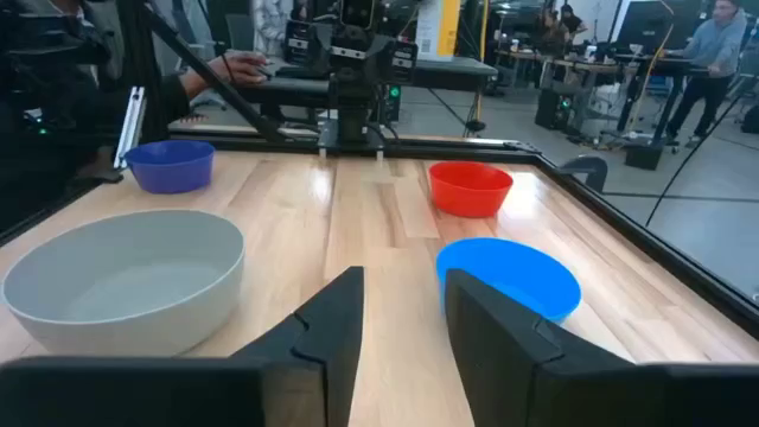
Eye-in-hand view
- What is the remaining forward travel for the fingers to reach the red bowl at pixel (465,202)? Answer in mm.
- 394 millimetres
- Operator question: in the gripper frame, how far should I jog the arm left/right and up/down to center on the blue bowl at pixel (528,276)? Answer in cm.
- 13.5 centimetres right, 12.8 centimetres down
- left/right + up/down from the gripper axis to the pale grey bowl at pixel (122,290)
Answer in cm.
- 23.1 centimetres left, 12.1 centimetres down
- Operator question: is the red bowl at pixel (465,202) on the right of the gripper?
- Yes
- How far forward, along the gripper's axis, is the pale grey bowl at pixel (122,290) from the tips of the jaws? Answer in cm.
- 19.3 centimetres
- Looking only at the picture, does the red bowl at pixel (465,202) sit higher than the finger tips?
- Yes
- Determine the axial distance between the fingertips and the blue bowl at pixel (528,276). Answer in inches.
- 9.0 inches
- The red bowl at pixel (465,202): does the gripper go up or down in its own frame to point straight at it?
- Down
